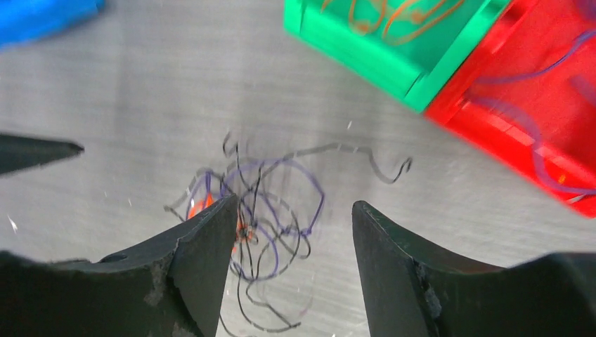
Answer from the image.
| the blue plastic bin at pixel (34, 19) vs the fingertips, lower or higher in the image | higher |
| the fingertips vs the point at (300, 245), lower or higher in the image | higher |
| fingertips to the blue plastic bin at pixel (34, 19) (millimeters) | 321 |
